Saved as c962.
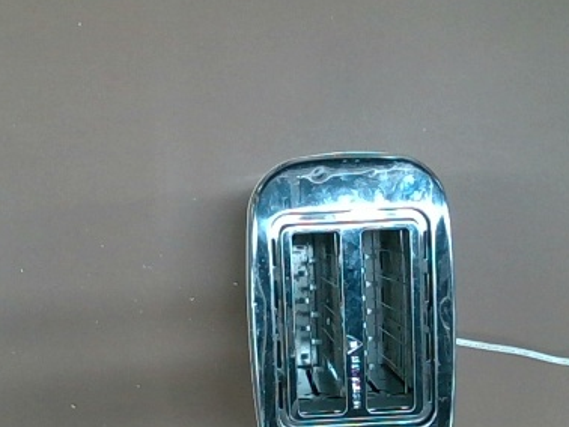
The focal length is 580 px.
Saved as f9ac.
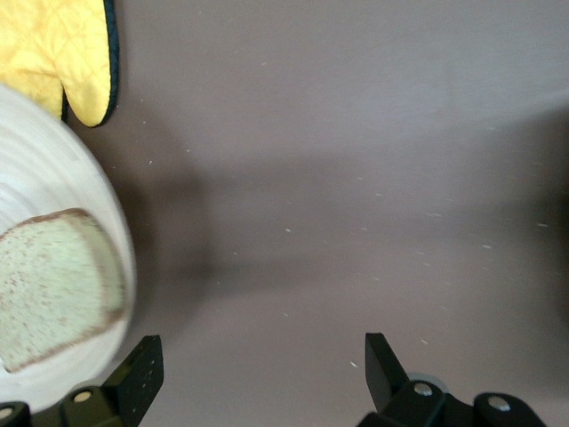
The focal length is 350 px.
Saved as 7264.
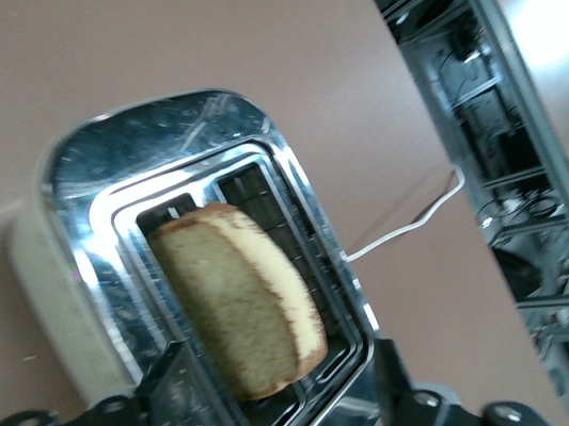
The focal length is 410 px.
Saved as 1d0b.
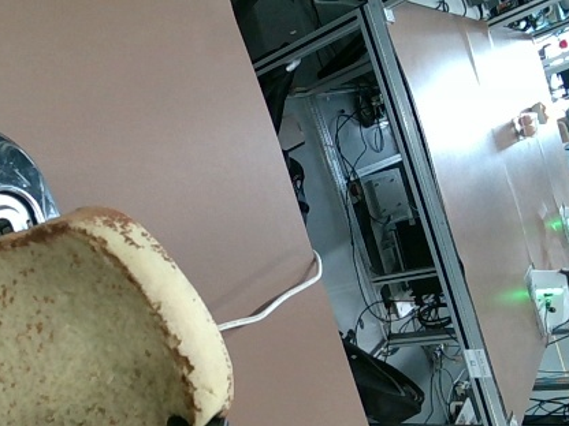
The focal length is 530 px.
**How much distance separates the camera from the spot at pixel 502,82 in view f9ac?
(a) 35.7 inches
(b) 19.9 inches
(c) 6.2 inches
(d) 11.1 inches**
d

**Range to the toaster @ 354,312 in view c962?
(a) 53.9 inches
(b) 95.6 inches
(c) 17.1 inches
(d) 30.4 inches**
c

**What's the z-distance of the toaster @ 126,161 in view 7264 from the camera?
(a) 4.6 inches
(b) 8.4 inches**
b

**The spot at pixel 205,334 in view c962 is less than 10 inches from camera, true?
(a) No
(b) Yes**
a

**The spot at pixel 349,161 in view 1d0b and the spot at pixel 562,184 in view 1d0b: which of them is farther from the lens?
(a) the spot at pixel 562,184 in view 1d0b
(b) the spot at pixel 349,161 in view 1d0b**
a

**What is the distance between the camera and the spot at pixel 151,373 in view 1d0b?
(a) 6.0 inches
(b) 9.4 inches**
a

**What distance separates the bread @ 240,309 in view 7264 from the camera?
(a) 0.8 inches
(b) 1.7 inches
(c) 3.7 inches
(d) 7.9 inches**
d

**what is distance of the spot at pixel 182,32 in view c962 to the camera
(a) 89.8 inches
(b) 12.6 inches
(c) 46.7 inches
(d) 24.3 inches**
d

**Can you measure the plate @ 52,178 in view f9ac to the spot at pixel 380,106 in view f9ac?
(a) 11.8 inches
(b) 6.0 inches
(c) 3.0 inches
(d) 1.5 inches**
a

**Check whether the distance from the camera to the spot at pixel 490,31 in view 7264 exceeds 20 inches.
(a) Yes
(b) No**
a

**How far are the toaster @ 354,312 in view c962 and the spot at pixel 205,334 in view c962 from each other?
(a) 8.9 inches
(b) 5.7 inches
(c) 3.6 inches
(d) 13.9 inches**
a

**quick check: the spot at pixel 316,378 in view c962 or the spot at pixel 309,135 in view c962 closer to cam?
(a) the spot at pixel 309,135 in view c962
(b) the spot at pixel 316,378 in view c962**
b

